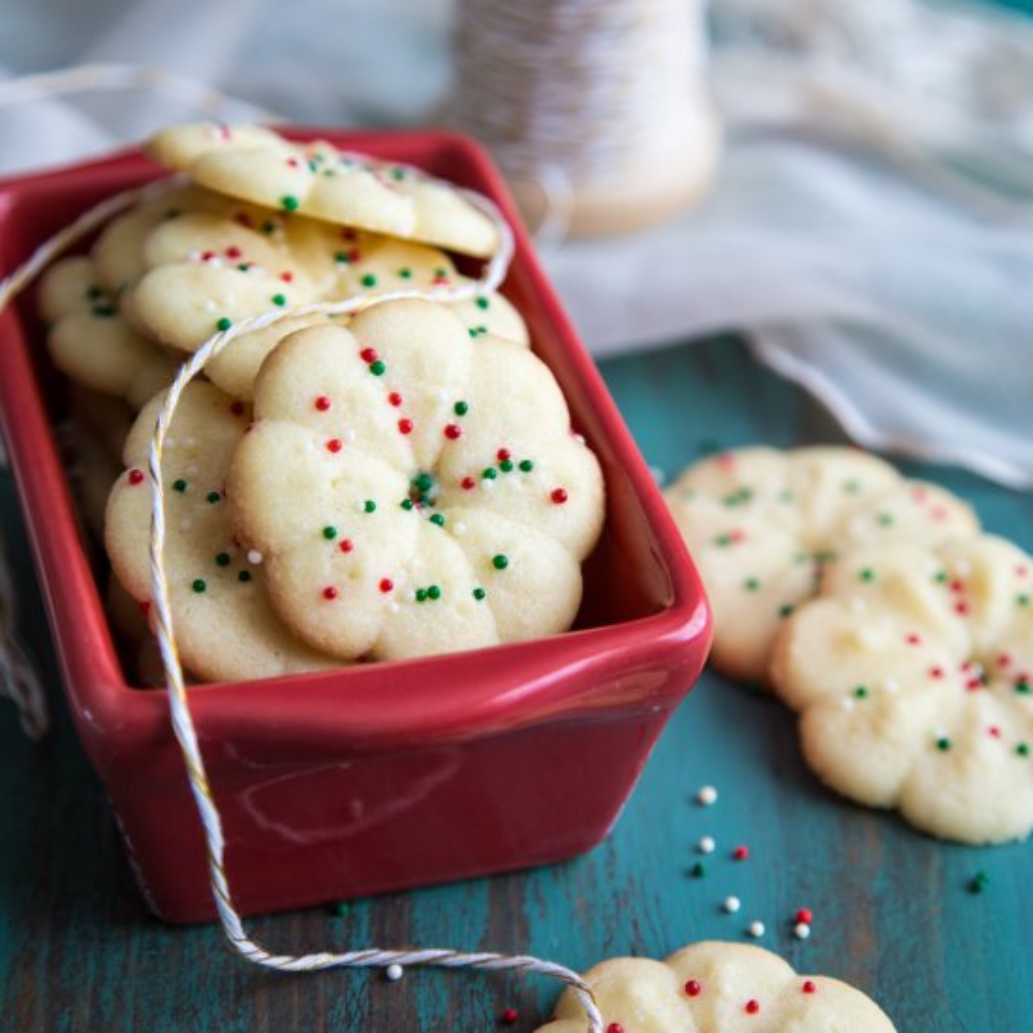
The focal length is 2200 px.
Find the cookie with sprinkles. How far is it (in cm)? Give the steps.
Pixel: (416, 489)
Edge pixels: (258, 376), (577, 605)
Apparent size = sqrt((577 - 258)^2 + (605 - 376)^2) = 393 px
True size ≈ 4.8 cm
Distance from the camera = focal length * true size / apparent size = 2200 * 4.8 / 393 = 26.9 cm
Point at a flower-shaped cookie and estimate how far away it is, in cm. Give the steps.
Pixel: (280, 277)
Edge pixels: (126, 292), (498, 295)
Apparent size = sqrt((498 - 126)^2 + (295 - 292)^2) = 372 px
True size ≈ 4.9 cm
Distance from the camera = focal length * true size / apparent size = 2200 * 4.9 / 372 = 29.0 cm
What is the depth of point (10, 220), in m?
0.32
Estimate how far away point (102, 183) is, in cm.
31.7
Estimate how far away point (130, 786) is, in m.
0.25
